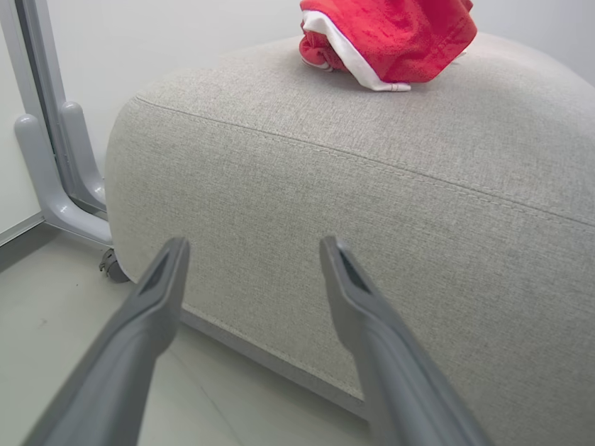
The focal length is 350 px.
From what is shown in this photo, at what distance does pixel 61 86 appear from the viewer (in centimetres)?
51.7

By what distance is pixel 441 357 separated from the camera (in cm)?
26.8

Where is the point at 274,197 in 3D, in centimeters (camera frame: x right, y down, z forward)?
(-1.8, -2.0, 27.3)

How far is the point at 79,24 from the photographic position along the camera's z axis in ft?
1.673

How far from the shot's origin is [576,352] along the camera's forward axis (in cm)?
22.8

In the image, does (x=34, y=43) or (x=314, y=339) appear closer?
(x=314, y=339)

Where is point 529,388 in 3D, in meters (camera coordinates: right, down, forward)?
(0.161, 0.116, 0.251)

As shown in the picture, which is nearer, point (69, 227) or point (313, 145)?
point (313, 145)

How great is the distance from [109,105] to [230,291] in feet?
1.630

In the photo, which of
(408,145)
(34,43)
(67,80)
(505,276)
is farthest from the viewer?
(67,80)

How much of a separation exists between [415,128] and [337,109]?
2.44 inches

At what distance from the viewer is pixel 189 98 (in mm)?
312

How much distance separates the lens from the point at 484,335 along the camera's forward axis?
248 millimetres

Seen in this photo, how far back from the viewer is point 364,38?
0.281 metres

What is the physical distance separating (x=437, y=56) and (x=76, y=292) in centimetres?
58.2

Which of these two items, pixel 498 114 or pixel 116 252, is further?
pixel 116 252

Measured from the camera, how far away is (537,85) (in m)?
0.364

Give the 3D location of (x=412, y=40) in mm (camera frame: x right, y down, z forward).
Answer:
(91, -146, 283)

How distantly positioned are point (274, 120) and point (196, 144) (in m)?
0.071

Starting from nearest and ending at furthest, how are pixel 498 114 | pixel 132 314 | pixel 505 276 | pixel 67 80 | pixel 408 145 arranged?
pixel 132 314, pixel 505 276, pixel 408 145, pixel 498 114, pixel 67 80

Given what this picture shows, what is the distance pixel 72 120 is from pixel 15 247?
0.258 m

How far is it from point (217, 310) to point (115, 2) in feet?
1.828

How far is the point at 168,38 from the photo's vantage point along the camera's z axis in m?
0.704
